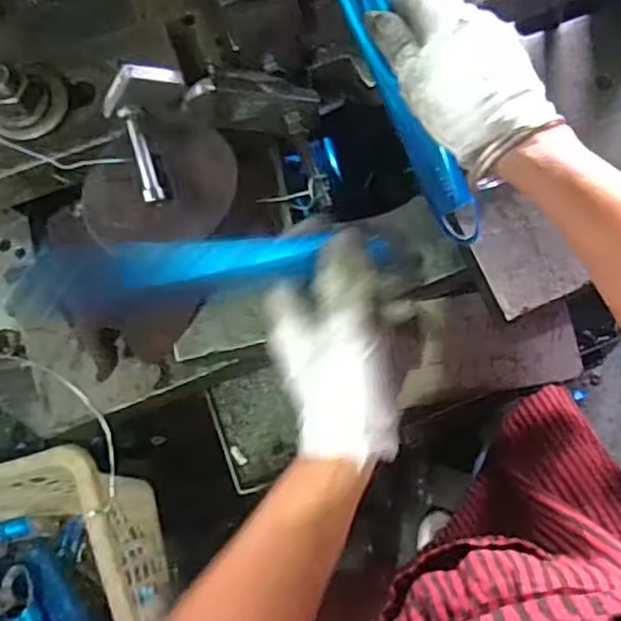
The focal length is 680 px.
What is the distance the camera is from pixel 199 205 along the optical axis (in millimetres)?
443

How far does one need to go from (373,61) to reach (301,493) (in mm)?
247

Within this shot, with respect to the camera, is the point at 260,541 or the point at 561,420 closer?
the point at 260,541

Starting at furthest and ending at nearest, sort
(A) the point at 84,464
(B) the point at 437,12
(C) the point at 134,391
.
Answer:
(C) the point at 134,391 > (A) the point at 84,464 > (B) the point at 437,12

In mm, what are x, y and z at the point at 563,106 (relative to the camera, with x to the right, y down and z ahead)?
(224, -181, 567)

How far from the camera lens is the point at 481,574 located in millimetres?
444

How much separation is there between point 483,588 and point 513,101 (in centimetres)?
30.0

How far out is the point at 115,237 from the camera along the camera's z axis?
453 mm

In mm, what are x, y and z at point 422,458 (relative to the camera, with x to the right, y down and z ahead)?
(201, 259, 1205)

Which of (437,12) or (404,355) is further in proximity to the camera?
(404,355)

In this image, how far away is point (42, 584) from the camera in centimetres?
61.0

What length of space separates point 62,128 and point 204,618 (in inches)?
12.80

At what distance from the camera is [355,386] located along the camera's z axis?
0.359 meters

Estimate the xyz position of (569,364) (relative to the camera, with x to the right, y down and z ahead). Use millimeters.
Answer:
(239, 50, 604)

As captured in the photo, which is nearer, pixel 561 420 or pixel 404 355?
pixel 404 355

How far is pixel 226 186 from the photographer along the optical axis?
44.3 centimetres

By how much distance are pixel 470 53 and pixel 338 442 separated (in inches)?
8.58

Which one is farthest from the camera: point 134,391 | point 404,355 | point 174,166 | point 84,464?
point 404,355

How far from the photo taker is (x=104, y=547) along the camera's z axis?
1.619 ft

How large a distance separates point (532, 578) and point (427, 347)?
243 millimetres

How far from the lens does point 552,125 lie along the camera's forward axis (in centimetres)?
34.2

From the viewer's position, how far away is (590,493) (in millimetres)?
633

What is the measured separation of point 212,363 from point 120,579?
161 mm
